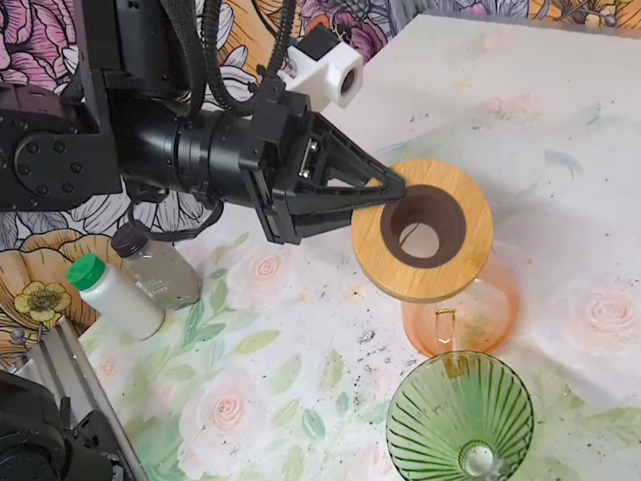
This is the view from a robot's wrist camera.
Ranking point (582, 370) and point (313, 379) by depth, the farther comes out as point (313, 379).
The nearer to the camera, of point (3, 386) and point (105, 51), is point (105, 51).
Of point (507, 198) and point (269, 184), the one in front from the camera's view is point (269, 184).
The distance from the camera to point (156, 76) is 13.8 in.
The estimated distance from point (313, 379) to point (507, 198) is 10.6 in.
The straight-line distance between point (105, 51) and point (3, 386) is 10.4 in.
